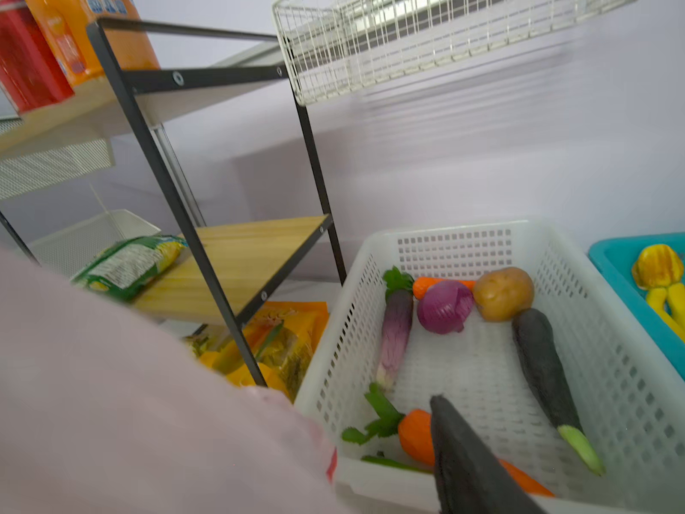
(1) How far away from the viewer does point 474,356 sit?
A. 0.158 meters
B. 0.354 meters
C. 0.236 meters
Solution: B
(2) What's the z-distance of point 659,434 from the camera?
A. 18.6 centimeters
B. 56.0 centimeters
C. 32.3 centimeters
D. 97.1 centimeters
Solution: A
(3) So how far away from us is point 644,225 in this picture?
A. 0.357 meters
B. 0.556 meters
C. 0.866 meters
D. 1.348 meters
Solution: A
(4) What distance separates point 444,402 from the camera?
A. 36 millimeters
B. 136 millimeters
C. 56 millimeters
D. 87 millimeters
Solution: D
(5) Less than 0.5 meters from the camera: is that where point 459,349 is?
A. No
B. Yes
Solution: B
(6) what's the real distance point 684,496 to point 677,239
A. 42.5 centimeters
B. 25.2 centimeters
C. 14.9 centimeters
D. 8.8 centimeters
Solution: B
